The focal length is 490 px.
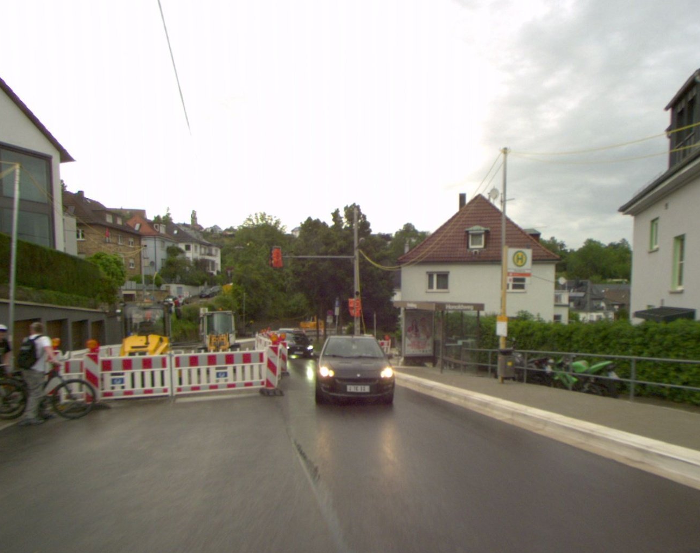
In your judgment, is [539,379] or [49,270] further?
[49,270]

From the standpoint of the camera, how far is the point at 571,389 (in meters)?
10.6

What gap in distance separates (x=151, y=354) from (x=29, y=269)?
712 cm

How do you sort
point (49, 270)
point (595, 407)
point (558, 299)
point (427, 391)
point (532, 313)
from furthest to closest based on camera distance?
point (558, 299) > point (532, 313) > point (49, 270) > point (427, 391) > point (595, 407)

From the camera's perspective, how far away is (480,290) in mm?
32634

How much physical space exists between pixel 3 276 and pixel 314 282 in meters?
21.5

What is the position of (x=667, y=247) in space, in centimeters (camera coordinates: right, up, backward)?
(1013, 90, -1508)

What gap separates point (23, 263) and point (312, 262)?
16193mm

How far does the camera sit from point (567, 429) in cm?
699

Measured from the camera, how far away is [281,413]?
964 centimetres

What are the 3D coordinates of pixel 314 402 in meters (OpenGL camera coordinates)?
(-0.69, -2.69, -10.20)

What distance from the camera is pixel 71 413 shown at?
912 cm

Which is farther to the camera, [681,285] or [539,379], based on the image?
[681,285]

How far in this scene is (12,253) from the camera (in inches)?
623

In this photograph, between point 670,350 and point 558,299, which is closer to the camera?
point 670,350

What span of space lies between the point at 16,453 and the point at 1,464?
69cm

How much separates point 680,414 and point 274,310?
7146 centimetres

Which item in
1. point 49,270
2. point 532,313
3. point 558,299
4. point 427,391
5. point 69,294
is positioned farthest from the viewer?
point 558,299

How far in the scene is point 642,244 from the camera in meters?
18.1

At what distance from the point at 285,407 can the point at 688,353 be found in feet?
28.3

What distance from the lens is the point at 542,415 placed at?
8254 mm

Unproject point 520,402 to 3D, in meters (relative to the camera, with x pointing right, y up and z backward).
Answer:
(3.57, -2.61, -9.68)

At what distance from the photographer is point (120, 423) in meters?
9.09
